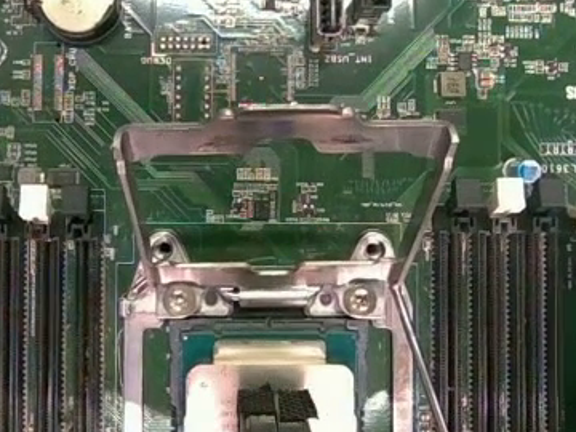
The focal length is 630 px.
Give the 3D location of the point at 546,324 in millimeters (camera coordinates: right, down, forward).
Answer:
(68, 28, 174)

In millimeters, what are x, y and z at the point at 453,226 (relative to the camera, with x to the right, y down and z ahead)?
(44, 3, 173)

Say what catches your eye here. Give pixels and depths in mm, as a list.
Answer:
- socket (162, 391): 168 mm
- cpu (216, 397): 163 mm

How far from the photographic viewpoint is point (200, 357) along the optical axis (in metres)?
0.165

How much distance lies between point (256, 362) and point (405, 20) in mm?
100

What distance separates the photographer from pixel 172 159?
0.168m

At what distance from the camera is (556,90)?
0.177 meters

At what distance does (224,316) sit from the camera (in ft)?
0.548

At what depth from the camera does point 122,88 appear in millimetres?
167

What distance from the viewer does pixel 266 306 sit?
16.7 cm

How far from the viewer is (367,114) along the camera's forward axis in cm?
17.3

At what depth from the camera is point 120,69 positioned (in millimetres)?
167

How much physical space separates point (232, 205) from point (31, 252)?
0.178 ft

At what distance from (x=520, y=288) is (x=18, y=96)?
0.145m

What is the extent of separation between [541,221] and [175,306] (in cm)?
9.6
